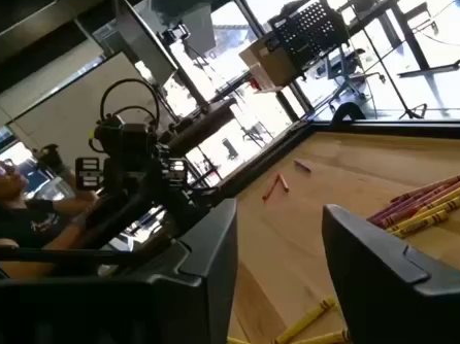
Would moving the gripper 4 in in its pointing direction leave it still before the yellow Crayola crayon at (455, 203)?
yes
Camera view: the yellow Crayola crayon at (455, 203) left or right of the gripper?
The yellow Crayola crayon at (455, 203)? right.
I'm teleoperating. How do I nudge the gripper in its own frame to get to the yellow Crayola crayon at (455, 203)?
You'd move 7.6 in right, 4.2 in down and 8.2 in forward.
